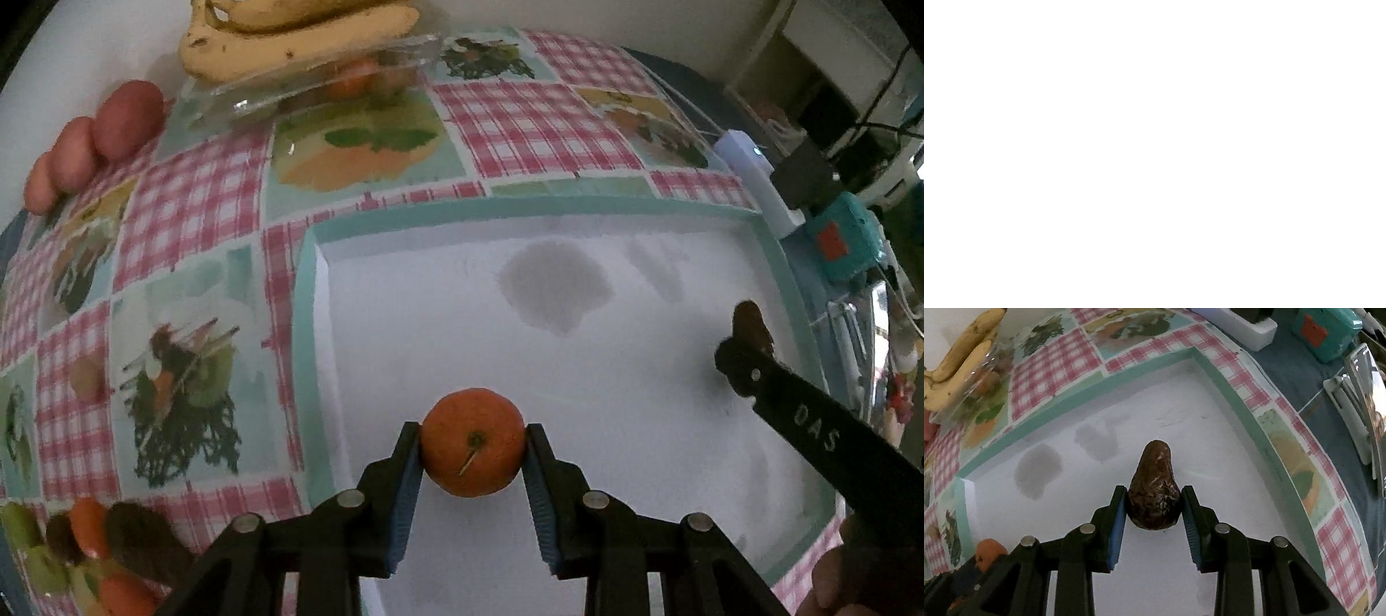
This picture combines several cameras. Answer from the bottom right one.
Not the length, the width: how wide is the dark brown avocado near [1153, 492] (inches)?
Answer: 1.1
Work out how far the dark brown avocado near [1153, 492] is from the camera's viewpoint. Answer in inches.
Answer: 4.2
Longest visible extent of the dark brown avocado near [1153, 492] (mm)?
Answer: 48
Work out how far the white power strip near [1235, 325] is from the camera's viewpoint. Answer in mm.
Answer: 189
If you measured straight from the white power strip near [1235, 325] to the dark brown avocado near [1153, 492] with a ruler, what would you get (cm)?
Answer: 20.6
